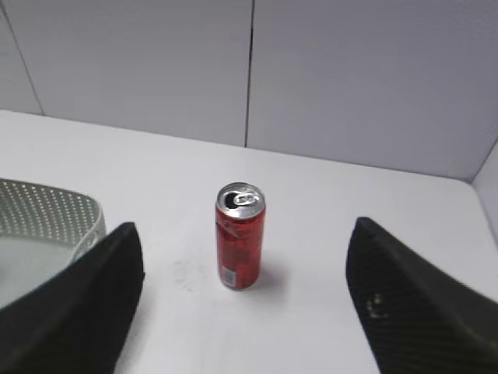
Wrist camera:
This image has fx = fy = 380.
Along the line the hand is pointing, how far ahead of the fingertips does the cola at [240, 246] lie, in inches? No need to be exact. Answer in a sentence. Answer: The cola at [240, 246] lies ahead of the gripper tips, along the gripper axis, by 10 in.
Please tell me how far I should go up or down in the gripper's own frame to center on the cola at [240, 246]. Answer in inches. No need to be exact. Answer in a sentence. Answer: The gripper's vertical error to the cola at [240, 246], expressed in its own frame, is 7 in down.
